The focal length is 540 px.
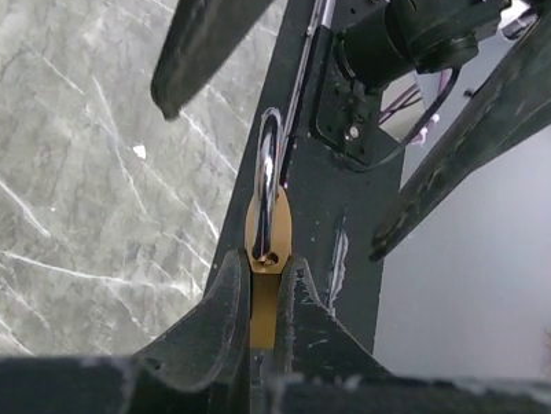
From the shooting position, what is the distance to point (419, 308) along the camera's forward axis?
0.483 m

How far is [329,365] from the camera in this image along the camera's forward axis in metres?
0.077

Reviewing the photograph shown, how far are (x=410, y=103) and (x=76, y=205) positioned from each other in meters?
0.354

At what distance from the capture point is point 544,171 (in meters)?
0.710

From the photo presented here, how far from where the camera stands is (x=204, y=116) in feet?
1.295

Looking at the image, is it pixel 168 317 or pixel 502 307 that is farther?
pixel 502 307

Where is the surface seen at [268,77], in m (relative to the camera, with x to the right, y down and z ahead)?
(-0.005, -0.106, 0.443)

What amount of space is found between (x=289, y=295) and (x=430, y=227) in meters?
0.439

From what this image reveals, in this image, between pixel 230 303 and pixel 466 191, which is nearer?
pixel 230 303

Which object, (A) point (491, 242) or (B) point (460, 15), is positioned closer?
(B) point (460, 15)

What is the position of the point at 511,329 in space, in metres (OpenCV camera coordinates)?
(0.255, 0.132, 0.568)

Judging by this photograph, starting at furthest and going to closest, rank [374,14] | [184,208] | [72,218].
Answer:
[374,14]
[184,208]
[72,218]

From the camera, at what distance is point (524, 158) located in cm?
68.2

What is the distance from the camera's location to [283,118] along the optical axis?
17.42 inches

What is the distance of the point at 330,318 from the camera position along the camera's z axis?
3.87 inches

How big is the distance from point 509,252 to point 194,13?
0.575 m

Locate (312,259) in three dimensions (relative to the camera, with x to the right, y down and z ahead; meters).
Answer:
(0.029, 0.041, 0.421)

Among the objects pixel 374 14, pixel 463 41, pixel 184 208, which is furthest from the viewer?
pixel 374 14

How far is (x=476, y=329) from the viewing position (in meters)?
0.529

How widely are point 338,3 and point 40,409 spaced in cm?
52.2

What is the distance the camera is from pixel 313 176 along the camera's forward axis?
44.4 centimetres

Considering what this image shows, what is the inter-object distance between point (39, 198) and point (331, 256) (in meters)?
0.222

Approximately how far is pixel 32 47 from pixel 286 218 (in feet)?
0.830
